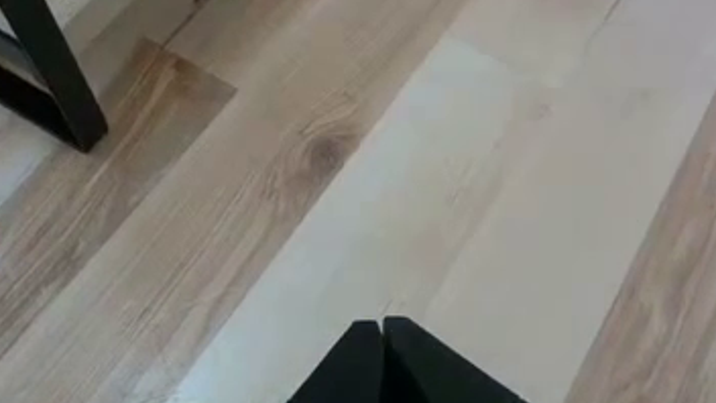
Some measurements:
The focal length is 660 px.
From where this photo was taken, how far away is the spot at (493, 334) in centimeters? Digits only.
=> 18.2
From this vantage point, how far off is the spot at (578, 385) in centimeters? Digits only.
=> 17.7
How far off is the spot at (361, 275) from whoever took this picture in centimeters? Digits only.
=> 18.7
Guess how far the spot at (200, 137) is from the lens. Answer in centimeters. Digits only.
=> 20.5
Tell me which of the spot at (86, 25) and the spot at (426, 125) is more distant from the lens.
=> spot at (426, 125)
What's the camera's distance to the spot at (470, 340) in centimeters? Digits only.
=> 18.1
How far are the spot at (426, 125) and the spot at (361, 275) from each other in centimeters? Digits only.
=> 5.6
